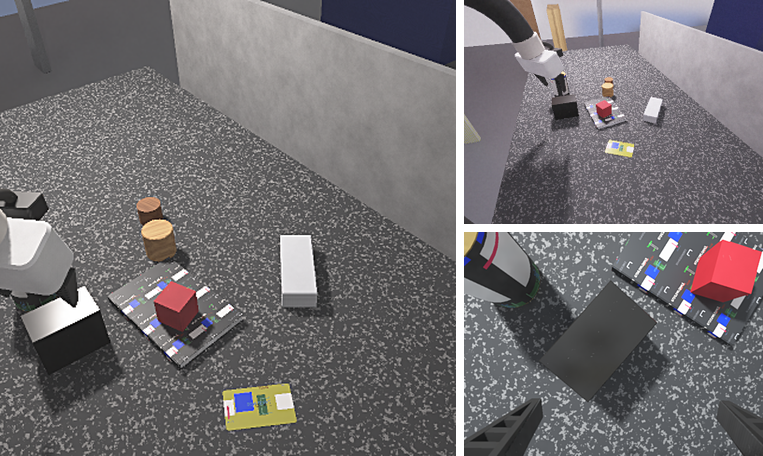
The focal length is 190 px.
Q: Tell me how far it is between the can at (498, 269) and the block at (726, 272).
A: 20.0 centimeters
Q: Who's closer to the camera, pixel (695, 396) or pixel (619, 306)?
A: Pixel (619, 306)
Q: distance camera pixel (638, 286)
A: 22.8 centimeters
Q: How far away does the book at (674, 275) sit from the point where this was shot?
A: 22.5 centimeters
